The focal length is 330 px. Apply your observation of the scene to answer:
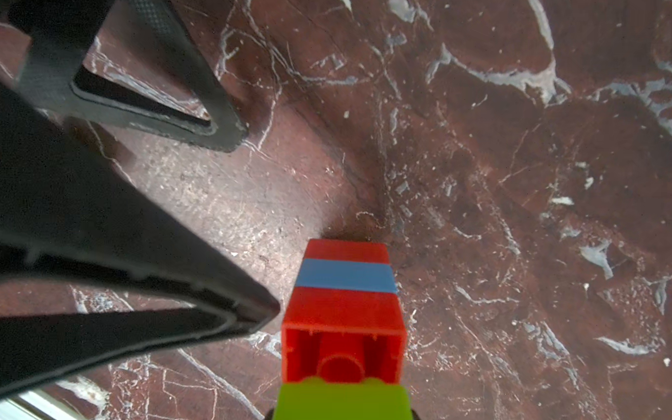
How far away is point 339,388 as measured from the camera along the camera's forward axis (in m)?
0.077

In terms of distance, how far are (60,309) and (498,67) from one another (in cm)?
27.6

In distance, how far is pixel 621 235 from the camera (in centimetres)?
17.3

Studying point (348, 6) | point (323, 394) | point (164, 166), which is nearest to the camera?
point (323, 394)

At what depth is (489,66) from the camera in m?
0.157

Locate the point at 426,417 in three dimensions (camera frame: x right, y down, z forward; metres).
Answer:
(0.061, 0.129, 0.211)

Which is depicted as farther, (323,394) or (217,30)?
(217,30)

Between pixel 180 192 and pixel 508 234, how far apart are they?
0.581 feet

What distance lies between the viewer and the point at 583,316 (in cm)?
18.6

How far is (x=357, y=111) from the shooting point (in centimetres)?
16.4

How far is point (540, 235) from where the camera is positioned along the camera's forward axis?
0.175 meters

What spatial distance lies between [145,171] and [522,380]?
0.249 metres

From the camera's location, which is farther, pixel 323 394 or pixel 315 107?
pixel 315 107

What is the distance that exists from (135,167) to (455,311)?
19.2 cm

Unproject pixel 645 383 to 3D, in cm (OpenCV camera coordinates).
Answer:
(19.3, 10.1, 19.6)

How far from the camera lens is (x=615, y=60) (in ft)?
0.504

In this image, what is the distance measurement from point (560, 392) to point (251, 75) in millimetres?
251

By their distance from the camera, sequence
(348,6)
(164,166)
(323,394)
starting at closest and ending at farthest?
1. (323,394)
2. (348,6)
3. (164,166)

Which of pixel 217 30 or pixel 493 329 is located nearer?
pixel 217 30

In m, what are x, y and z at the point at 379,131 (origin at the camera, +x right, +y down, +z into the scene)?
(0.022, -0.035, 0.166)

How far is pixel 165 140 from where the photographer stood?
0.566 feet

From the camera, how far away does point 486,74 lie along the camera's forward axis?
0.517ft
